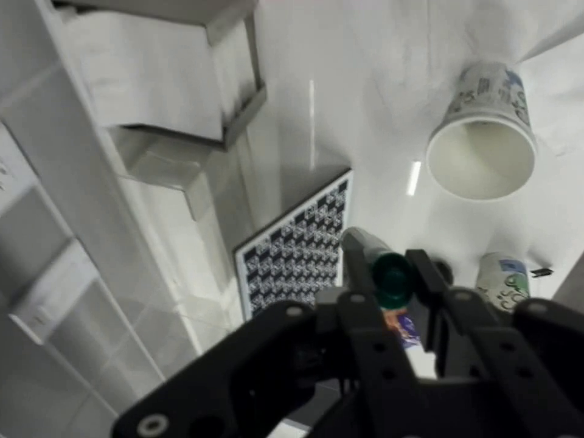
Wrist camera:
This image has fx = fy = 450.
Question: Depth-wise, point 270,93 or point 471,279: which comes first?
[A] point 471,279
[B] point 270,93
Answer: B

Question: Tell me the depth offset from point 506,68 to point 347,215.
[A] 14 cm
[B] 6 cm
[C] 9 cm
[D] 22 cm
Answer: D

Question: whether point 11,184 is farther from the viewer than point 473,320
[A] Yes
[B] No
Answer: A

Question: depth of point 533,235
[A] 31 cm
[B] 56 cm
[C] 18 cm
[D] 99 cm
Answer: B

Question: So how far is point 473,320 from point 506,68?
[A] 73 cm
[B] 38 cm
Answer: B

